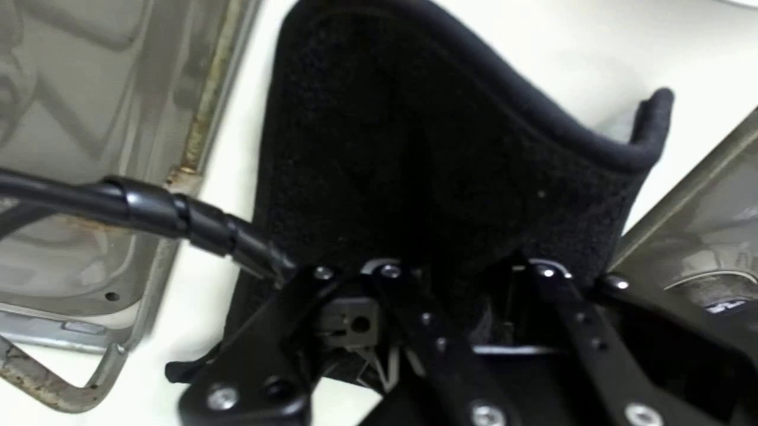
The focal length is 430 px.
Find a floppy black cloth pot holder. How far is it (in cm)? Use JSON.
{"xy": [433, 169], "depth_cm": 13.6}
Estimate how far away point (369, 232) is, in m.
0.15
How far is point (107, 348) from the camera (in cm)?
18.2
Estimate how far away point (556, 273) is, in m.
0.13
